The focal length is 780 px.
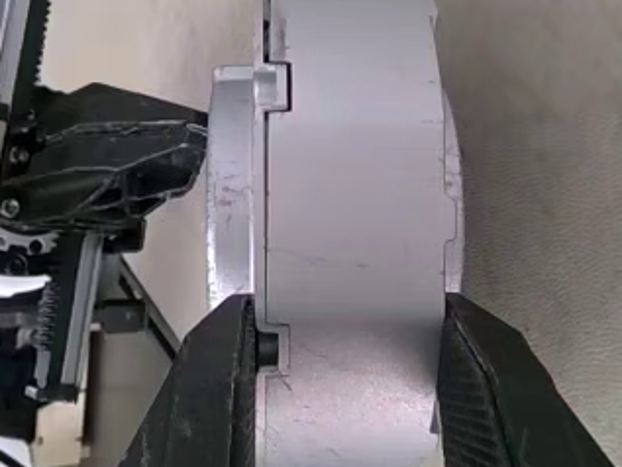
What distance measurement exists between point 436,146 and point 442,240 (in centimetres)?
1.2

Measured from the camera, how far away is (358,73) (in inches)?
3.84

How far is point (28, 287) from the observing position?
21.5 cm

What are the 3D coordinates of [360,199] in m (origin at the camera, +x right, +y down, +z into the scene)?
(0.006, -0.004, 0.094)

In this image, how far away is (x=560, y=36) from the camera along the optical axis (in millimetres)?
134

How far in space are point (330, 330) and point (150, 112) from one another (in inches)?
3.40

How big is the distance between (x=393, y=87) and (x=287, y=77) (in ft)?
0.044

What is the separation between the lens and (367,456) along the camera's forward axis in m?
0.104

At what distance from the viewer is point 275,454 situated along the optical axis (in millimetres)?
102

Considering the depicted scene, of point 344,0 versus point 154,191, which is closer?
point 344,0

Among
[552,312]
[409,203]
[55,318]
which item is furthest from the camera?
[55,318]

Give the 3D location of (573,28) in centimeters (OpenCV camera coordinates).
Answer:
(4.4, -3.4, 13.1)

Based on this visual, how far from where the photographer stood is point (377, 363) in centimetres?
9.7

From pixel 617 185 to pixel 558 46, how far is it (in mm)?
27

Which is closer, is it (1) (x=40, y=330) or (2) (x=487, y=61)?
(2) (x=487, y=61)

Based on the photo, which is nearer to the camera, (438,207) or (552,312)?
(438,207)

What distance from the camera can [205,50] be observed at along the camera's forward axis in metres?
0.296

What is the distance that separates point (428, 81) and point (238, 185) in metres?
0.027

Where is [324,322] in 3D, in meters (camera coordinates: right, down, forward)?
(0.001, 0.011, 0.095)

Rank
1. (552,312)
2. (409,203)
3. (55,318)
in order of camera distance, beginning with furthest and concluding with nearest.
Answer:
(55,318)
(552,312)
(409,203)

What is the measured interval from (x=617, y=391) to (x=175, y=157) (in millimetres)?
92

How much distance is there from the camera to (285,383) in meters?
0.098

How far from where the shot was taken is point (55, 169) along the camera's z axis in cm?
17.6
